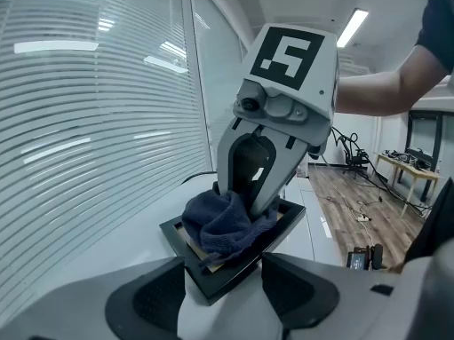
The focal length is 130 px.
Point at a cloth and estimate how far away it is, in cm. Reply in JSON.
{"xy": [220, 220], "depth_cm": 11.7}
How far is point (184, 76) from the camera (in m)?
0.554
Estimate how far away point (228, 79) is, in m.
1.019
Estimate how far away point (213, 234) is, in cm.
11.4
